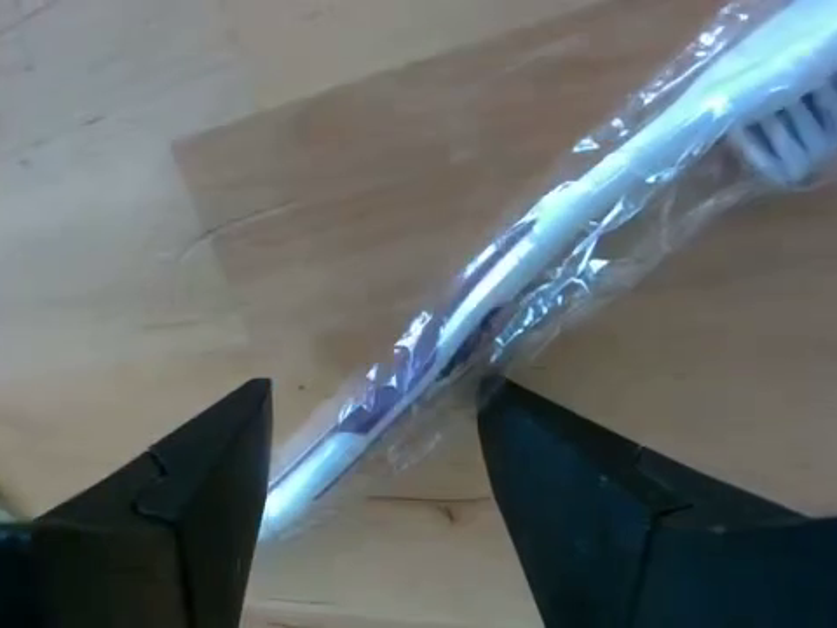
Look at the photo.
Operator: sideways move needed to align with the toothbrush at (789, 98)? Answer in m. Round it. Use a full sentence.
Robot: Seen from the wrist camera, the toothbrush at (789, 98) is offset from the fingertips by 0.05 meters right.
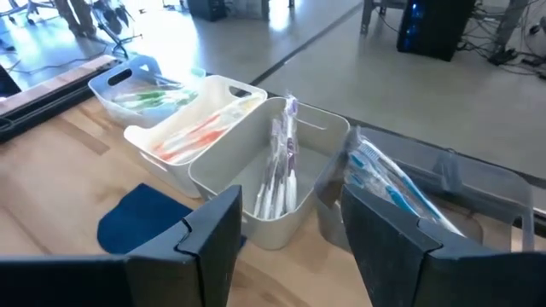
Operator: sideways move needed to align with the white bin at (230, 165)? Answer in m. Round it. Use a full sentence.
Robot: Seen from the wrist camera, the white bin at (230, 165) is offset from the fingertips by 0.07 meters left.
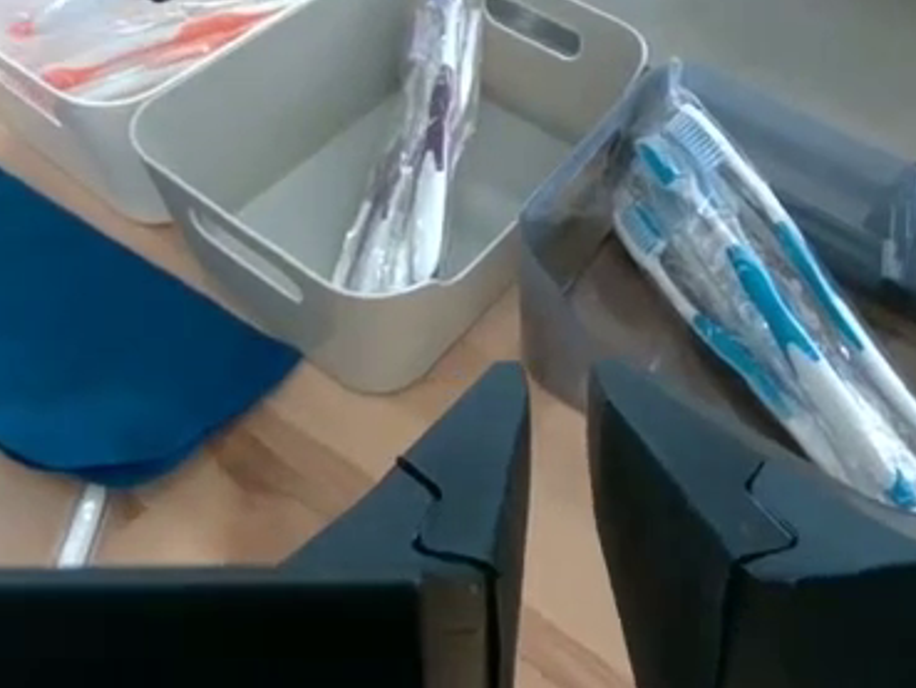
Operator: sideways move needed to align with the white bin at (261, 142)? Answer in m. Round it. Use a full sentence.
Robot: Seen from the wrist camera, the white bin at (261, 142) is offset from the fingertips by 0.12 meters left.
